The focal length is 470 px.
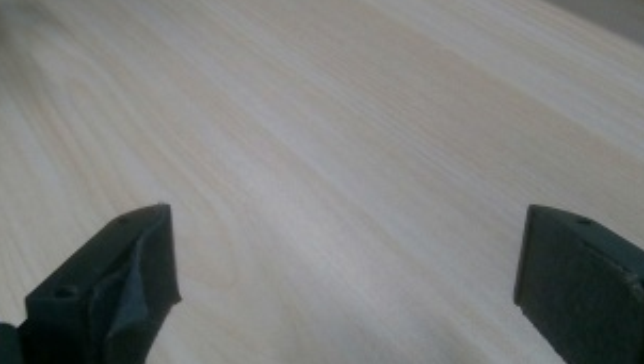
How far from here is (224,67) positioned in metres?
0.198

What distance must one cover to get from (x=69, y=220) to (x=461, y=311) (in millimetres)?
135

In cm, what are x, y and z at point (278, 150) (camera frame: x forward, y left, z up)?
(17.2, 1.6, 1.2)

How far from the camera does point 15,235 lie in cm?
15.8

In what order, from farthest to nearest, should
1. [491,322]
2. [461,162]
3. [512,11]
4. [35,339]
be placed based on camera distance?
1. [512,11]
2. [461,162]
3. [491,322]
4. [35,339]

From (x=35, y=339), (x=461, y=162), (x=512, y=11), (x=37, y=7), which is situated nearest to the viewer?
(x=35, y=339)

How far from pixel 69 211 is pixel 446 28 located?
167 mm

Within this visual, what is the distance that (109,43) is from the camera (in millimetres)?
212

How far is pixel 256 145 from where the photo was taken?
0.568 ft

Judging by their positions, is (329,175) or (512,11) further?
(512,11)

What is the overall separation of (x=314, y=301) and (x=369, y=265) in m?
0.021

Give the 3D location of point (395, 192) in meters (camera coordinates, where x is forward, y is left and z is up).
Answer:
(0.158, -0.025, -0.004)

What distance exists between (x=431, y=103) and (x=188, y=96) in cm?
9.7

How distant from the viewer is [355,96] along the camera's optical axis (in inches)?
7.23

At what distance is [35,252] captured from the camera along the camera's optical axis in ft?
0.504

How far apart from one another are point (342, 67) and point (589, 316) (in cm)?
14.0

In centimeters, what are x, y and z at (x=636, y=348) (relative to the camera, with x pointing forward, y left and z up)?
(6.7, -4.5, -2.4)

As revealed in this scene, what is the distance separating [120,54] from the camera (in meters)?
0.207

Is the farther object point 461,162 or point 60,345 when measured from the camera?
point 461,162

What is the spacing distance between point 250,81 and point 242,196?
56 millimetres

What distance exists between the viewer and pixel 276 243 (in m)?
0.150

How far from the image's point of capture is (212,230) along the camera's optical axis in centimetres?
15.4

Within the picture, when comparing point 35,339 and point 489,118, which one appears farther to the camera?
point 489,118
